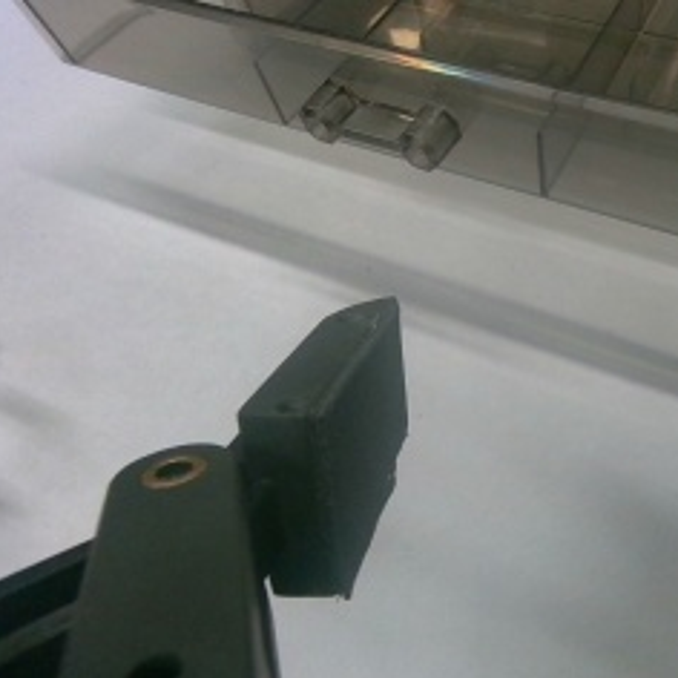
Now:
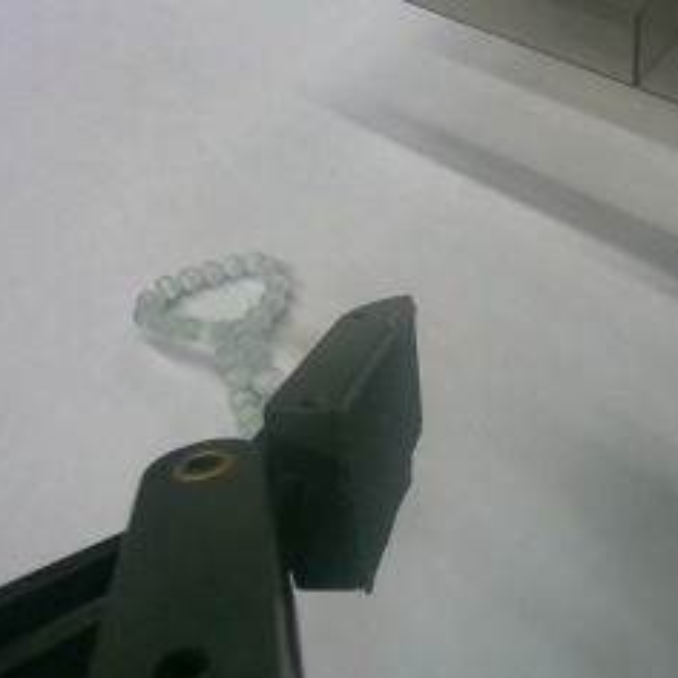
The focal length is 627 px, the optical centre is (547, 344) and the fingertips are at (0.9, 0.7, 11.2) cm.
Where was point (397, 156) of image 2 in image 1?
[110, 214]
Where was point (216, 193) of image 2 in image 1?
out of view
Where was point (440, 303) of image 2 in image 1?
[145, 344]
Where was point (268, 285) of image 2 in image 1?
out of view
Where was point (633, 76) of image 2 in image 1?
[280, 116]
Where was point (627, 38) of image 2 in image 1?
[259, 86]
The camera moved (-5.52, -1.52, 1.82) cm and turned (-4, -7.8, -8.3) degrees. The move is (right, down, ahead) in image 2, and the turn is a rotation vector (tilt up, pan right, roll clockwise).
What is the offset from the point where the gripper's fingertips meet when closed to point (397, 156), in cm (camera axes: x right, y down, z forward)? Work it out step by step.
In image 1: (110, 214)
Lens distortion: small
Corrected for the turn = (110, 214) rotated by (4, 7.8, 8.3) degrees = (244, 127)
Disparity in x = 244 − 397 = -153 px
Pixels from centre = 244 − 547 = -303 px
Depth = (focal length × move right − pixels from centre × move ahead) ÷ disparity = (627 × (-5.52) − (-303) × 1.82) ÷ (-153) = (-3461.04 − (-551.46)) ÷ (-153) = -2909.58 ÷ (-153) = 19.0 cm
Right of the camera = (x − centre x) × depth ÷ focal length = (397 − 547) × 19.0 ÷ 627 = -4.5 cm
Down from the camera = (y − centre y) × depth ÷ focal length = (156 − 344) × 19.0 ÷ 627 = -5.7 cm
From the fingertips = (right, down, depth) − fingertips = (-4.5, -5.7, 19.0) − (0.9, 0.7, 11.2) = (-5.4, -6.4, 7.8) cm
Would the fingertips close on that exact spot? no
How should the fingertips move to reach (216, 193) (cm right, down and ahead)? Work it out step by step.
In image 1: out of view, so can't triangulate
Estimated depth ≈ 18.2 cm
Right of the camera = (x − centre x) × depth ÷ focal length = (216 − 547) × 18.2 ÷ 627 = -9.6 cm
Down from the camera = (y − centre y) × depth ÷ focal length = (193 − 344) × 18.2 ÷ 627 = -4.4 cm
From the fingertips = (right, down, depth) − fingertips = (-9.6, -4.4, 18.2) − (0.9, 0.7, 11.2) = (-10.5, -5.1, 7.0) cm
Would the fingertips close on that exact spot? no
